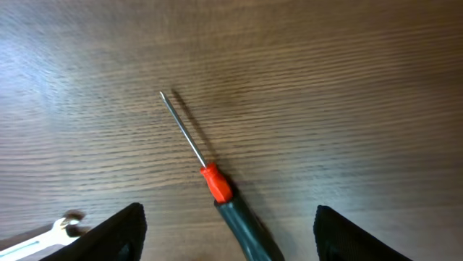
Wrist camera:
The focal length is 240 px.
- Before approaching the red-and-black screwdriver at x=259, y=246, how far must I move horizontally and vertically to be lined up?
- right 20 millimeters; down 63 millimeters
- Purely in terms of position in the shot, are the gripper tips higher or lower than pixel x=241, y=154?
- lower
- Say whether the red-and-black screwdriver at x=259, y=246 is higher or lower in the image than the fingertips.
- lower
